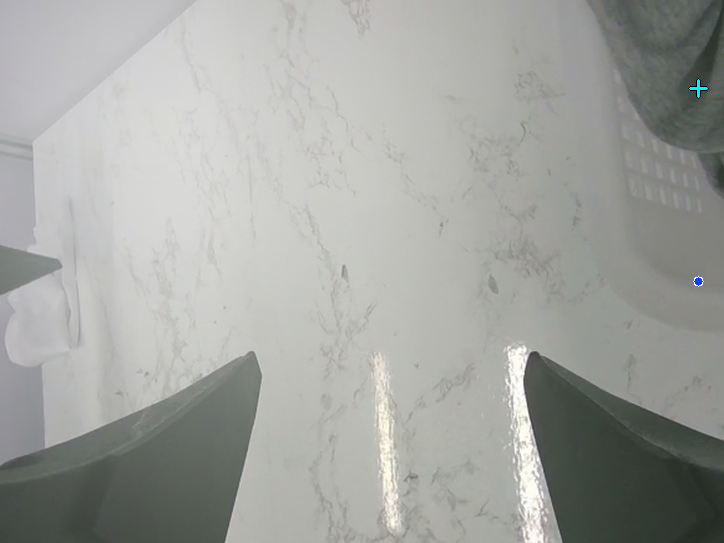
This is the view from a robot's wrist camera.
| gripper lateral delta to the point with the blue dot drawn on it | 100 millimeters to the right. |
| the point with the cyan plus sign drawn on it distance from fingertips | 149 millimeters. |
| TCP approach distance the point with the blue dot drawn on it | 25 millimeters. |
